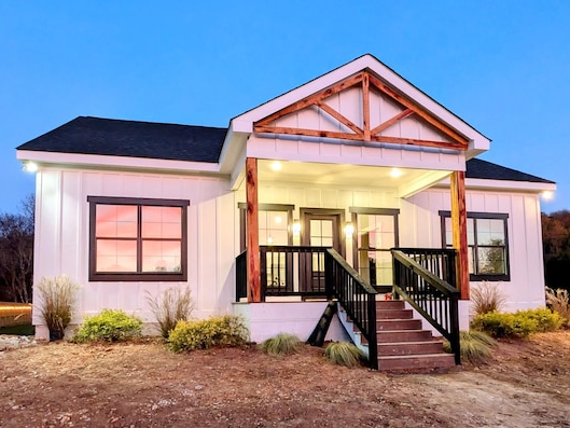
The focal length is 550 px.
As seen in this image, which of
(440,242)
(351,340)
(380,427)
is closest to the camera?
(380,427)

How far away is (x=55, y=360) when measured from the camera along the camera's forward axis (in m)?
7.89

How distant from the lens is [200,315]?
10.6m

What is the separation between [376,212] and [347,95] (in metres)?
3.30

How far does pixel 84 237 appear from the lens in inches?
401

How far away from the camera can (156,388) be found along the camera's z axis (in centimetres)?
619

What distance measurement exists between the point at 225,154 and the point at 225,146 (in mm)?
321

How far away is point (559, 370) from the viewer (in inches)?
307

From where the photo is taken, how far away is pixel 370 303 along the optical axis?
7564 mm

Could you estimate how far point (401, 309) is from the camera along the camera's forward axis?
29.8 feet

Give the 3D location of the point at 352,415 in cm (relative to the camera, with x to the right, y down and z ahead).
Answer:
(67, 198, 541)

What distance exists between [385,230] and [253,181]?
433 centimetres

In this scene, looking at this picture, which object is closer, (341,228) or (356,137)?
(356,137)

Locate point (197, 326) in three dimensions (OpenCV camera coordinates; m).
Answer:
(-1.29, 1.66, 8.23)

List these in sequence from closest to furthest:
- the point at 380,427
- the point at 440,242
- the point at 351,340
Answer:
the point at 380,427
the point at 351,340
the point at 440,242

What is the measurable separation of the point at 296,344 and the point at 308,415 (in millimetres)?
2664

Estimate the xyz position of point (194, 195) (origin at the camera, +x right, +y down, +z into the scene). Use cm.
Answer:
(-177, -36, 1090)

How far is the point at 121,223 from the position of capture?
1045 cm

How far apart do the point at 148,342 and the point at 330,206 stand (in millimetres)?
4611

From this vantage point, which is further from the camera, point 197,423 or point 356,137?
point 356,137

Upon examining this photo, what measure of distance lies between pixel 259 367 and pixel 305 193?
5119mm

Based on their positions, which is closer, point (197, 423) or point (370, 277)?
point (197, 423)

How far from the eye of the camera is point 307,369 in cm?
703
